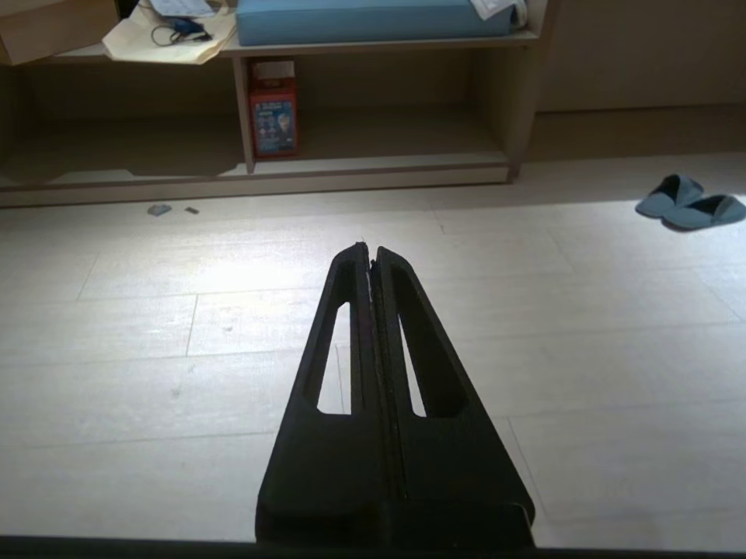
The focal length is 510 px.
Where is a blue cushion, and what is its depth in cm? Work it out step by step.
Location: (318, 26)
Opposite edges: (238, 22), (510, 22)
Span in the image = 510 - 238 = 272 px
True span ≈ 69.3 cm
Distance from the camera = focal length * true span / span in the image = 510 * 69.3 / 272 = 129.9 cm
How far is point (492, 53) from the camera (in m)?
1.58
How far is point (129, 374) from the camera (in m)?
1.00
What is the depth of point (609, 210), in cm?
145.0
